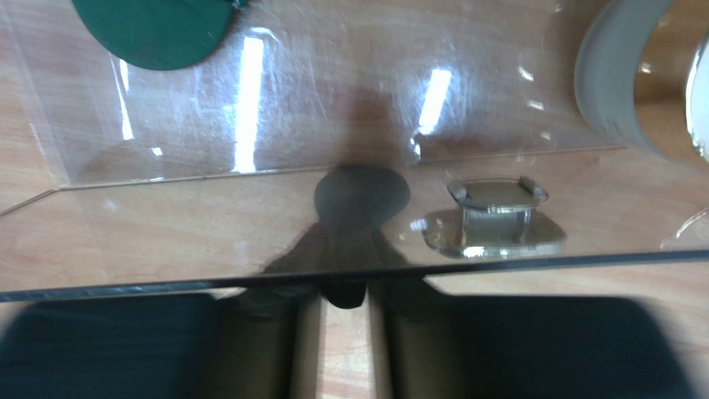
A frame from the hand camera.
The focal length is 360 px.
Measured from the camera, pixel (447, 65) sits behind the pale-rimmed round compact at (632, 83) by 2.9 centimeters.
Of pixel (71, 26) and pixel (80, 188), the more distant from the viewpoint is pixel (80, 188).
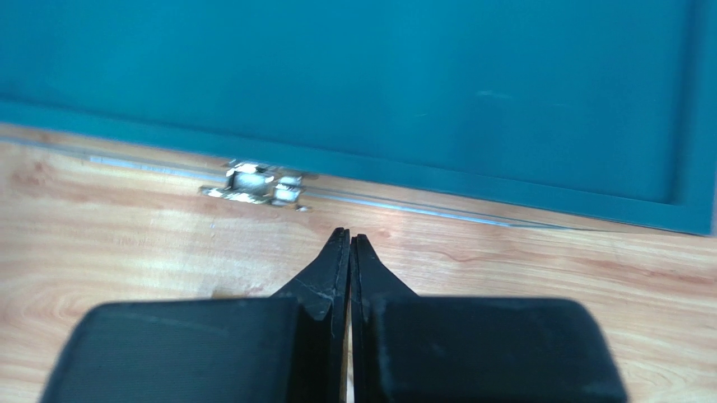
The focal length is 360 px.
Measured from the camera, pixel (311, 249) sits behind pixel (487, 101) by 15.9 centimeters.
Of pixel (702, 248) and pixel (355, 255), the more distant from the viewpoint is pixel (702, 248).
